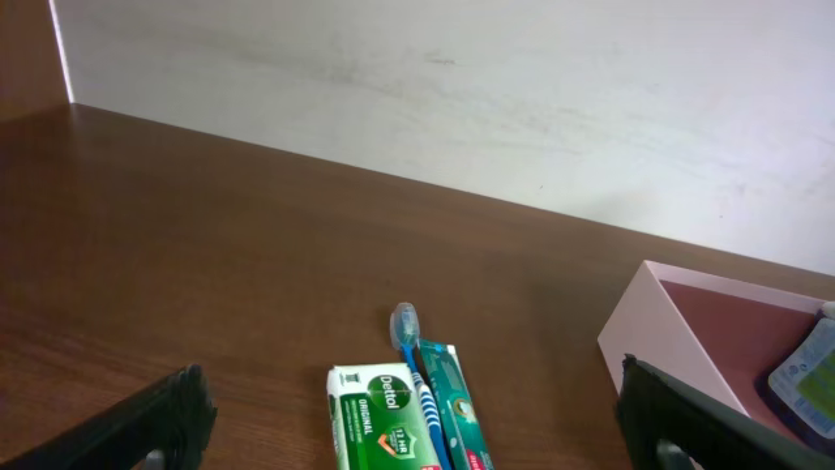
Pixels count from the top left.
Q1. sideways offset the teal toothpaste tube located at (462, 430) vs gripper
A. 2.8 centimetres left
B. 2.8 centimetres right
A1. B

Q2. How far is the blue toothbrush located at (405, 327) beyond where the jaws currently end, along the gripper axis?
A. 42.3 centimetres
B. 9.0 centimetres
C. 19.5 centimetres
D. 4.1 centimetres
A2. C

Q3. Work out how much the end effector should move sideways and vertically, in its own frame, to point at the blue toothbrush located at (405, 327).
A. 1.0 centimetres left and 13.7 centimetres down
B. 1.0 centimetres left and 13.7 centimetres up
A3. A

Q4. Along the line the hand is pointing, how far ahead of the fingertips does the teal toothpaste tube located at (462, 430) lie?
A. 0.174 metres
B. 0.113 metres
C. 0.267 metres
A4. B

